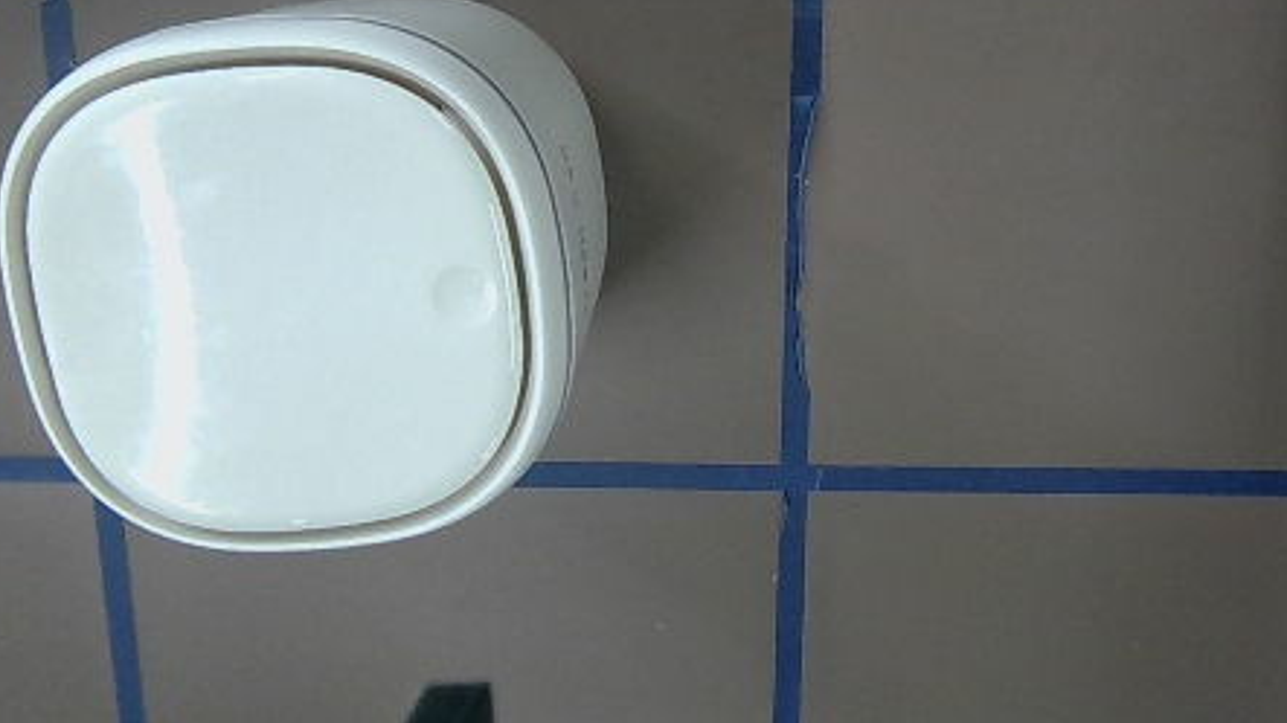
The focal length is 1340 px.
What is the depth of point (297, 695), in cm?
50.0
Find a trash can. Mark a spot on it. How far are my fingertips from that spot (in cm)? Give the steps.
Where the fingertips would meet: at (898, 713), depth ≈ 16.0 cm
Trash can: at (297, 291), depth ≈ 31.8 cm
Ahead = object depth - fingertip depth = 31.8 - 16.0 = 15.8 cm
Right of the fingertips ≈ -13.2 cm
Down from the fingertips ≈ -4.0 cm
Distance = √(ahead² + right² + down²) = √(15.8² + (-13.2)² + (-4.0)²) = 21.0 cm
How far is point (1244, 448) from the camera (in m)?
0.482
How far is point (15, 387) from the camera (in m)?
0.467
